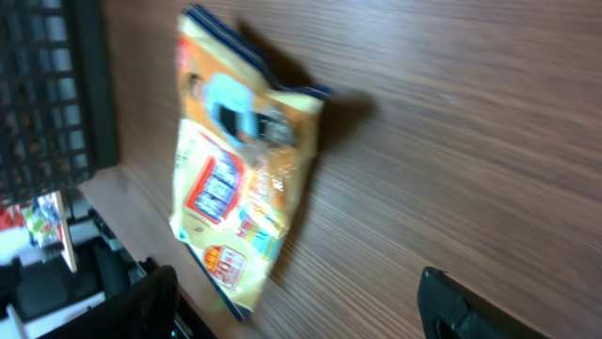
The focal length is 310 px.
Going 5.2 centimeters along the direction the fingers point: short of the shared snack bag at pixel (245, 152) still?
A. No
B. Yes
B.
What horizontal-and-vertical displacement aligns the gripper with the shared snack bag at pixel (245, 152)?
A. left: 3.4 centimeters, up: 0.0 centimeters
B. right: 3.4 centimeters, up: 0.0 centimeters
A.
